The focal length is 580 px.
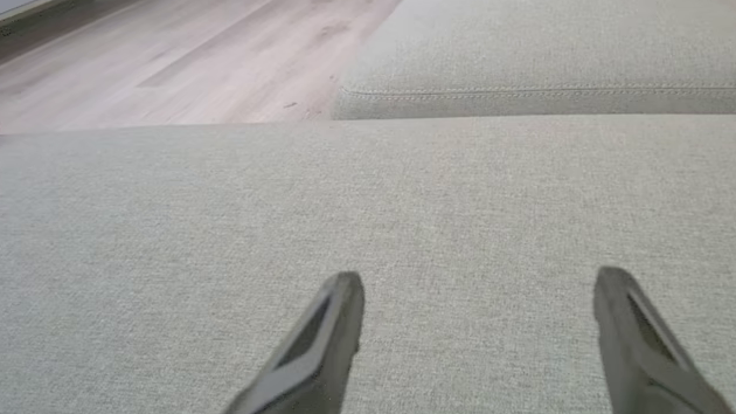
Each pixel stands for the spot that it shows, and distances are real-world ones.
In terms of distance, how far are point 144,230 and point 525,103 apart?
0.391 meters

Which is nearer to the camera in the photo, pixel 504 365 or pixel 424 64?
pixel 504 365

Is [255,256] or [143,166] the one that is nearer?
[255,256]

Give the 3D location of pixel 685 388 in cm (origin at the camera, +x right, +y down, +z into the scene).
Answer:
(4.3, 2.5, 7.1)

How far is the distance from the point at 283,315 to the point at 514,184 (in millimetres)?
153

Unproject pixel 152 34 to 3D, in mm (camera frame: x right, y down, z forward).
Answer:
(-820, -664, 2438)

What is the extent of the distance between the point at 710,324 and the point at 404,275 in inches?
5.53

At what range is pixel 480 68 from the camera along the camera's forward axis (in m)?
0.620

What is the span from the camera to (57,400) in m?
0.262

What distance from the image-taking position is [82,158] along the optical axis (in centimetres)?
49.3

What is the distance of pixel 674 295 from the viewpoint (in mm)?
236

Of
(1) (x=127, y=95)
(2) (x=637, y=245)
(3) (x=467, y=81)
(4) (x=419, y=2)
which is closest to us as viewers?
(2) (x=637, y=245)

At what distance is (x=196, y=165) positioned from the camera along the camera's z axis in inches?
17.22

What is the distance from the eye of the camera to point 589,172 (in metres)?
0.336

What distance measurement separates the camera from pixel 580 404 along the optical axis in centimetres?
20.2

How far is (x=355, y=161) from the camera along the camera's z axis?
396 mm

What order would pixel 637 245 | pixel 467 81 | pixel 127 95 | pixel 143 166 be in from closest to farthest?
pixel 637 245, pixel 143 166, pixel 467 81, pixel 127 95

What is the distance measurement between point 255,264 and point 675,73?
46.6 centimetres

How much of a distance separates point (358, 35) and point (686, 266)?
1.905 metres

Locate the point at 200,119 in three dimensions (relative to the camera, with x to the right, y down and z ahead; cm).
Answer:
(-42.6, -22.3, 160.4)

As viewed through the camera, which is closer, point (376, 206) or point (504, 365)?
point (504, 365)

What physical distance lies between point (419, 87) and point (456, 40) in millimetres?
88

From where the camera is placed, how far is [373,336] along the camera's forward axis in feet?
0.823
